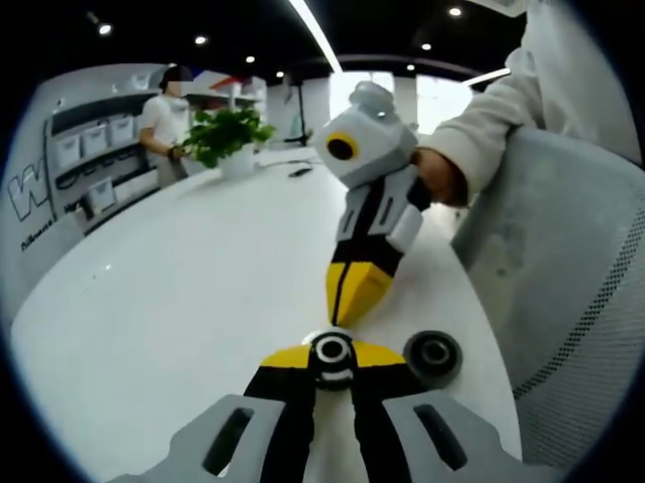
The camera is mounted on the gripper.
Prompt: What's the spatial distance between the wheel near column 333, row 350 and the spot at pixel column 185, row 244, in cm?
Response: 30.8

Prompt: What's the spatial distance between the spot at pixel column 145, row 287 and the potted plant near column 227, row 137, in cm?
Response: 61.8

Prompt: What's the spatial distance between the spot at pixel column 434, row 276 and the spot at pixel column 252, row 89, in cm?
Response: 430.0

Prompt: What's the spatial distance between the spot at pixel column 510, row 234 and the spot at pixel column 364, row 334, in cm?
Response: 19.5

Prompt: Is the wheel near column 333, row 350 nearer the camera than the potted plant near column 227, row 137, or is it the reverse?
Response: wheel

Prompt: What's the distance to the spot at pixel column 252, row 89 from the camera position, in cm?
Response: 296.6

